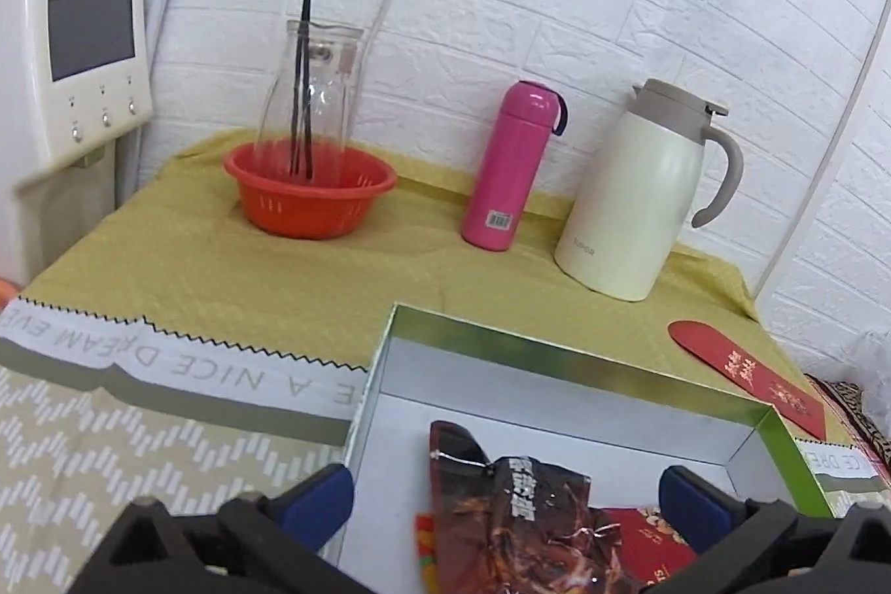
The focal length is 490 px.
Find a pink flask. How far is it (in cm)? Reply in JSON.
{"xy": [529, 112], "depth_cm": 47.8}
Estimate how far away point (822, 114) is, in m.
0.57
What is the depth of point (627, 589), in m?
0.21
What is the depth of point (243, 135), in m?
0.49
